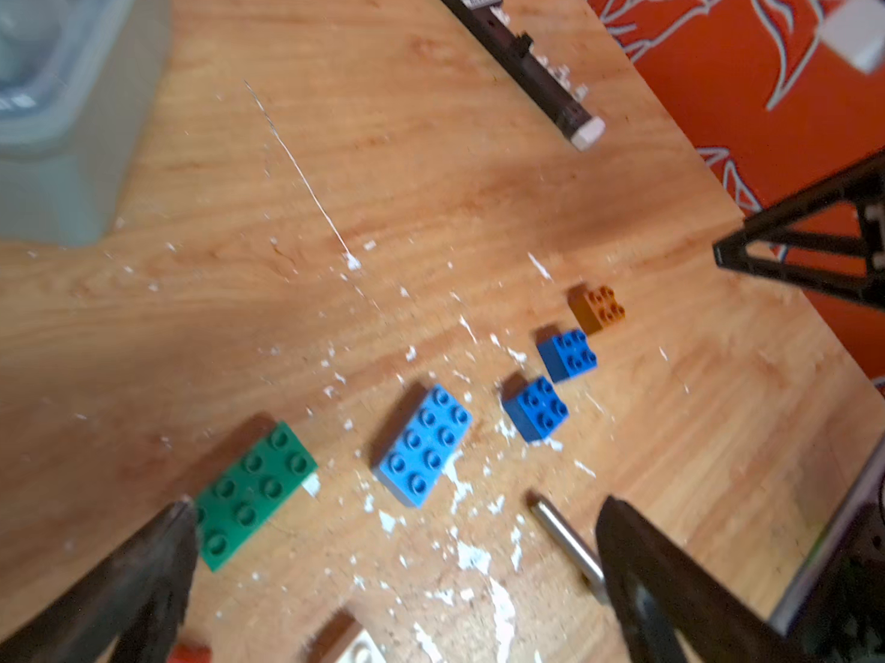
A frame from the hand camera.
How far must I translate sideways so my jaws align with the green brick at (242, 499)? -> Left by 7.4 centimetres
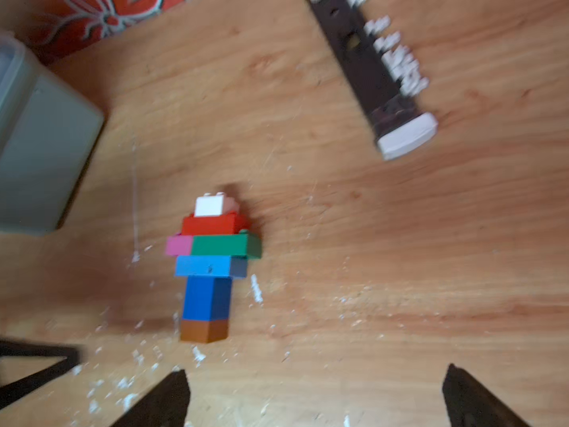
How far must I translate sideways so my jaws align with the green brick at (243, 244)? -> Left by 7.1 centimetres
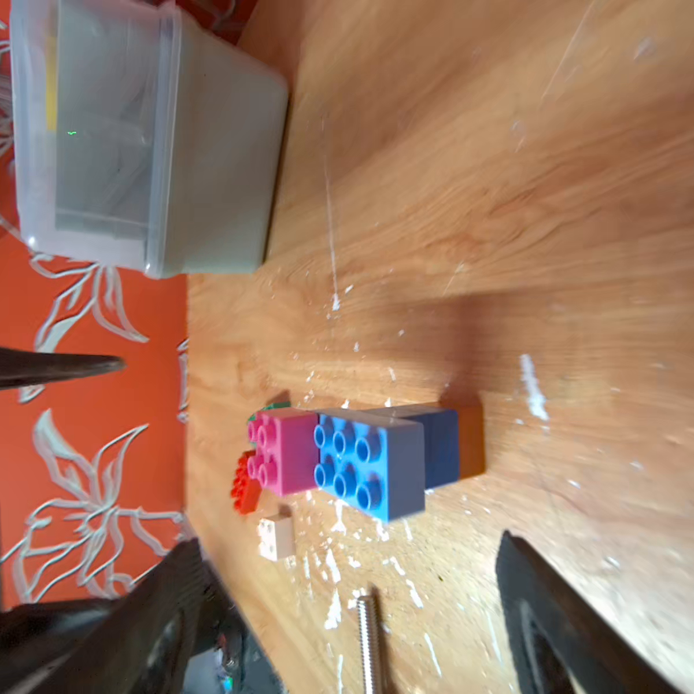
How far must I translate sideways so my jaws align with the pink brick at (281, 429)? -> Left by 3.0 centimetres
